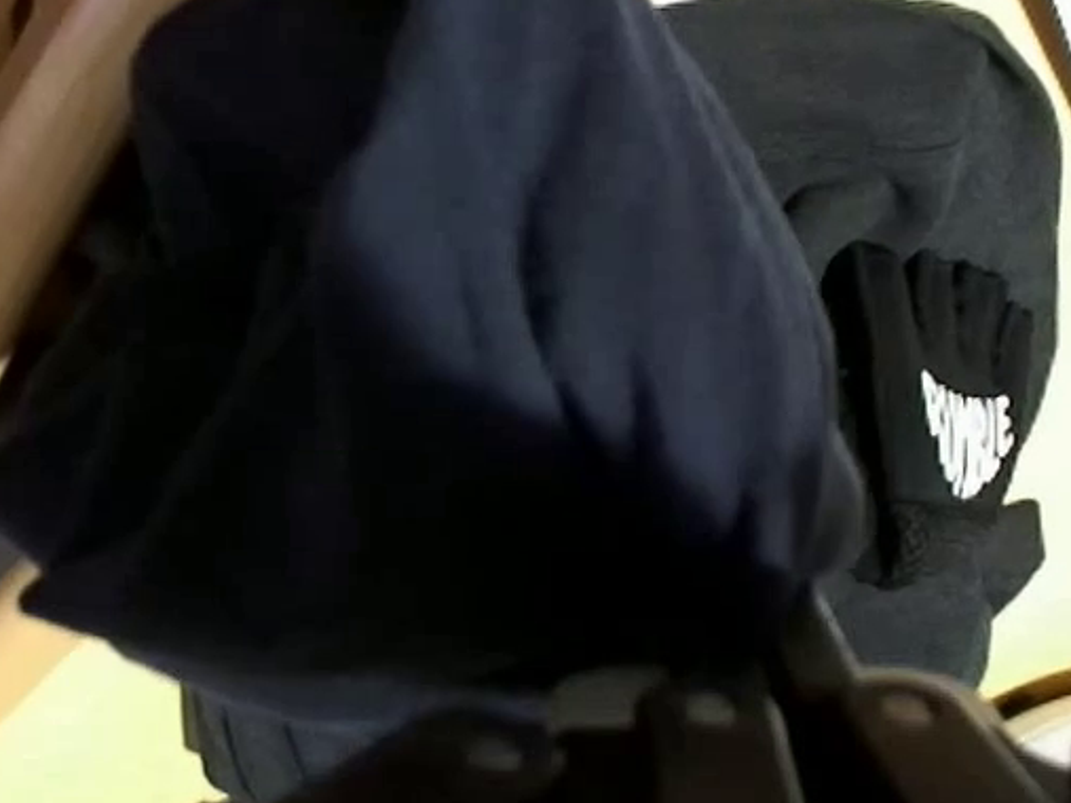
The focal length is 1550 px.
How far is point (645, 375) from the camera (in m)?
0.152
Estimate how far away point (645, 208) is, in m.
0.151
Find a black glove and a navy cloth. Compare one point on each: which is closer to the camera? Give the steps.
Black glove: at (928, 326), depth ≈ 56.2 cm
Navy cloth: at (410, 459), depth ≈ 16.0 cm
Comparison: 16.0 < 56.2
Closer: navy cloth
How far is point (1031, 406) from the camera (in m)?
0.627
